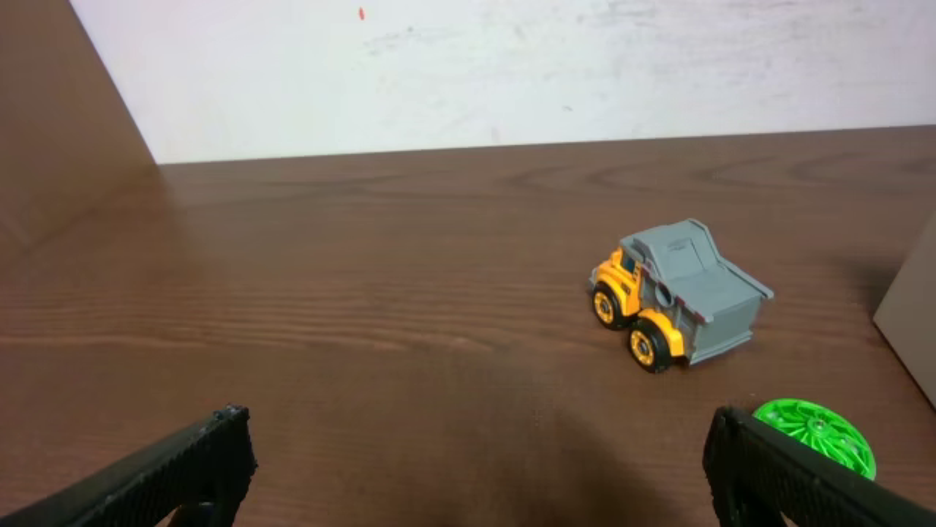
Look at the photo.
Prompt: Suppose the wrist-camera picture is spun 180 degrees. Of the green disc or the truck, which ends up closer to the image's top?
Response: the green disc

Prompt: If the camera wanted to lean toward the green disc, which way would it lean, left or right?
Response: right

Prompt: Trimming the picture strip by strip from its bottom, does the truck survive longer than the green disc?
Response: yes

